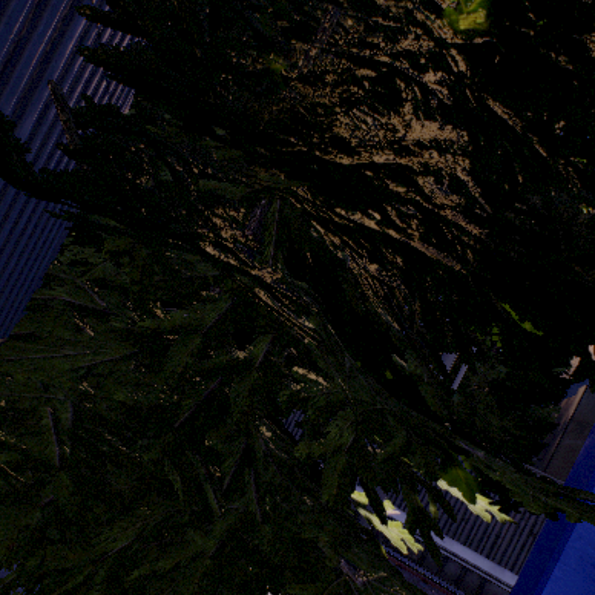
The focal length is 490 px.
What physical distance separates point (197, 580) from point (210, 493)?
69 cm

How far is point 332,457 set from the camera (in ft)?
9.38

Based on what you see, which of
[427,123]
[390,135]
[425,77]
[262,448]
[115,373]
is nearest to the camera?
[425,77]

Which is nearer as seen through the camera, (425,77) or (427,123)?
(425,77)

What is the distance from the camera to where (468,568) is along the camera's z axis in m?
10.8

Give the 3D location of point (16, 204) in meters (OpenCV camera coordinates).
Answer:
(-1.36, -0.43, 2.40)

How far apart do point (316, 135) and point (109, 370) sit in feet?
7.05

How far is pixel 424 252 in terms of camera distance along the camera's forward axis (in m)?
2.53

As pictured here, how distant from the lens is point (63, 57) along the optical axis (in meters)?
2.20

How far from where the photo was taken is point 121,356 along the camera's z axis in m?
3.63

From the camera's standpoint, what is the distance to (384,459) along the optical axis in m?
2.95

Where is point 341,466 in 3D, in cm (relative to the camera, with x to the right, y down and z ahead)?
(26, 102, 281)

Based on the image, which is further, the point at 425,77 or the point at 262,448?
the point at 262,448

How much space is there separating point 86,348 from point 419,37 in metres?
3.16

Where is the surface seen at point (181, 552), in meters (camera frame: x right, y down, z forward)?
(-0.61, 1.34, 2.36)

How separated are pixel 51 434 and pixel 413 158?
1944mm

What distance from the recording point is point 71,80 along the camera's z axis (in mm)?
2397

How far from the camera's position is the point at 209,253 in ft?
6.71

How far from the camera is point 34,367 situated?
9.72 feet

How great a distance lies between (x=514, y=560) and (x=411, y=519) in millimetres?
8691

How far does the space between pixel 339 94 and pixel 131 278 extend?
1.81 m

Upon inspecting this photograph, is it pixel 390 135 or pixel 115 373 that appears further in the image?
pixel 115 373

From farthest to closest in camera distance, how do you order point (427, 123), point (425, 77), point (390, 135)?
point (390, 135) > point (427, 123) > point (425, 77)
